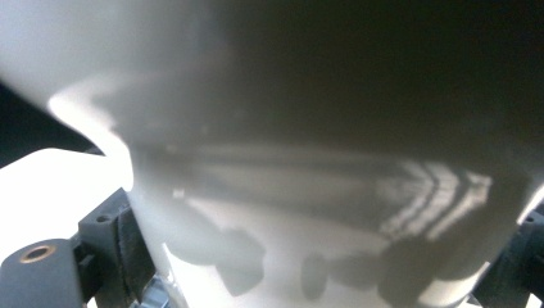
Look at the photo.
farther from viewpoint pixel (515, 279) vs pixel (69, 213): Pixel (69, 213).
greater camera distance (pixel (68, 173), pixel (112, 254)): Pixel (68, 173).
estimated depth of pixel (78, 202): 36 cm.
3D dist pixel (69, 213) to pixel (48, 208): 4 cm.
